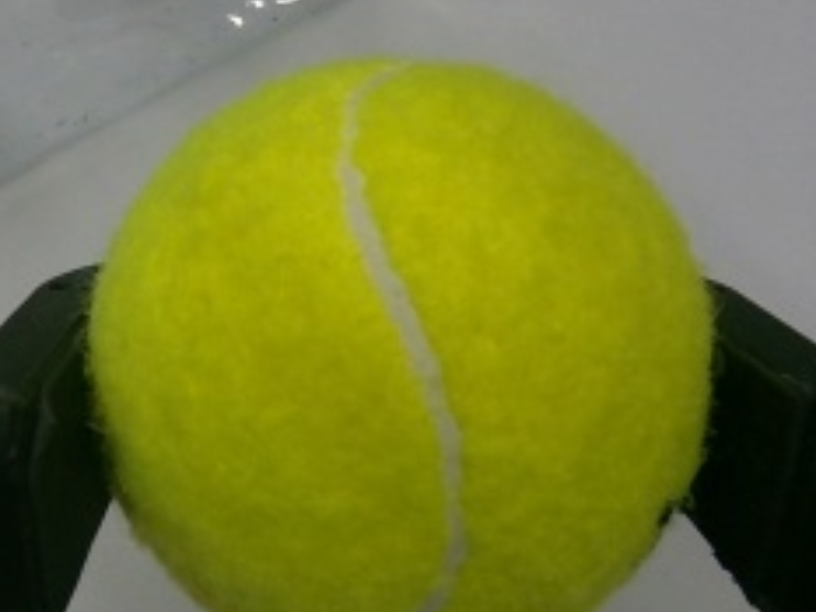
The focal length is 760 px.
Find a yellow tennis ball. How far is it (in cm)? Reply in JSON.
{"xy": [400, 326], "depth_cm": 6.2}
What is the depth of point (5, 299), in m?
0.181
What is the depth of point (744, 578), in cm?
7.7
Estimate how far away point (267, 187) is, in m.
0.067
